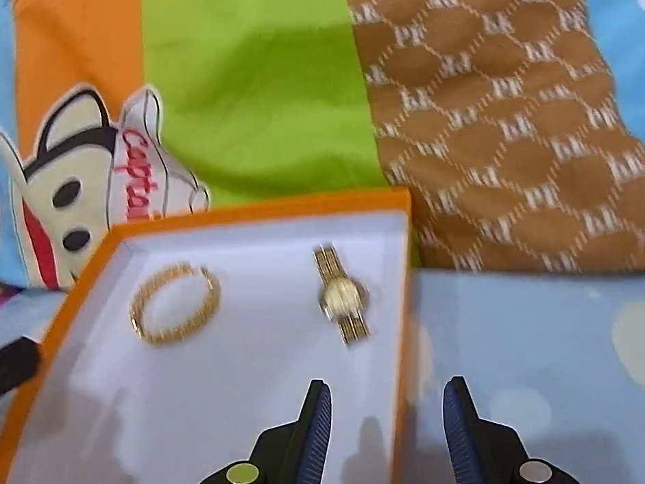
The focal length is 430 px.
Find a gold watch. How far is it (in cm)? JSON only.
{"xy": [344, 301], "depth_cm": 20.3}
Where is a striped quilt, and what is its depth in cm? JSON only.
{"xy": [247, 34], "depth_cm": 21.0}
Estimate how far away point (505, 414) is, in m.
0.159
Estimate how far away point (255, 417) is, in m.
0.173
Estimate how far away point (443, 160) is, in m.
0.218
